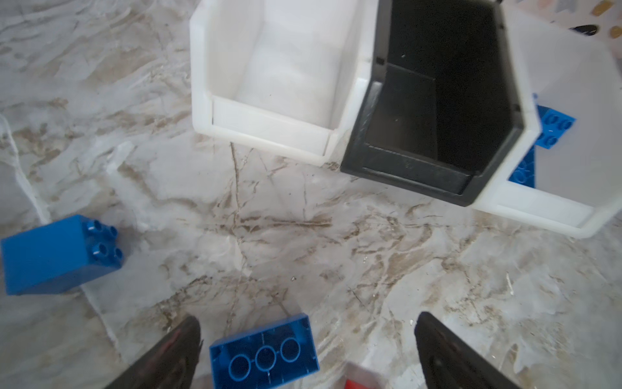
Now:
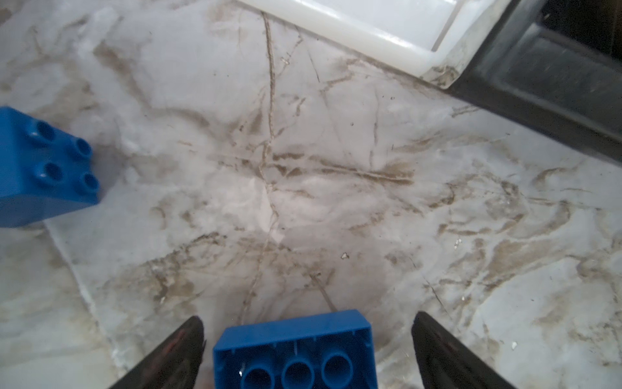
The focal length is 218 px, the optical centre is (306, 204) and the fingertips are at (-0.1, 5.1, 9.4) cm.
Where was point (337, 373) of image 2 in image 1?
[290, 351]
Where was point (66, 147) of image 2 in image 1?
[104, 233]
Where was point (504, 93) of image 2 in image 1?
[366, 171]
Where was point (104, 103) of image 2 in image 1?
[125, 200]
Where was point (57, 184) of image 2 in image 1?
[103, 256]
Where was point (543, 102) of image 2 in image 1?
[388, 174]
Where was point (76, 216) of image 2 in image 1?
[104, 279]
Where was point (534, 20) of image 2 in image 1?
[364, 141]
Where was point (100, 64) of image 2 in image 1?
[122, 177]
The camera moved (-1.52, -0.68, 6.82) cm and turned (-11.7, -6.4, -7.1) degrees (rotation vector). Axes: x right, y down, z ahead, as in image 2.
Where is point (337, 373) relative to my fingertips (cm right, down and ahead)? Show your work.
In image 1: (290, 351)
Lens distortion: small
With the camera's turn undone = (290, 351) rotated by (11.7, 6.4, 7.1) degrees = (301, 292)
Shift in y = 292 - 373 = -81 px
Pixels from centre = 292 - 204 = 88 px
Depth = (focal length × move down - pixels from centre × move ahead) / shift = (218 × (-0.68) - 88 × 6.82) / (-81) = (-148.24 - 600.16) / (-81) = -748.4 / (-81) = 9.2 cm
Right of the camera ≈ 1.3 cm
Down from the camera ≈ 6.7 cm
From the fingertips = (right, down, depth) - fingertips = (1.3, 6.7, 9.2) - (-0.1, 5.1, 9.4) = (1.4, 1.6, -0.2) cm
Between the fingers? maybe
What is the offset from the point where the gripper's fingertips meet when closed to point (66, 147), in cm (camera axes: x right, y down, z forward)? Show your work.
In image 1: (104, 233)
Lens distortion: small
With the camera's turn undone = (104, 233) rotated by (11.7, 6.4, 7.1) degrees = (145, 166)
Shift in x = 145 - 66 = 79 px
Pixels from centre = 145 - 306 = -161 px
Depth = (focal length × move right - pixels from centre × move ahead) / shift = (218 × (-1.52) - (-161) × 6.82) / 79 = (-331.36 - (-1098.02)) / 79 = 766.66 / 79 = 9.7 cm
Right of the camera = (x - centre x) × depth / focal length = (66 - 306) × 9.7 / 218 = -10.7 cm
Down from the camera = (y - centre y) × depth / focal length = (147 - 204) × 9.7 / 218 = -2.5 cm
From the fingertips = (right, down, depth) - fingertips = (-10.7, -2.5, 9.7) - (-0.1, 5.1, 9.4) = (-10.6, -7.6, 0.3) cm
Between the fingers? no
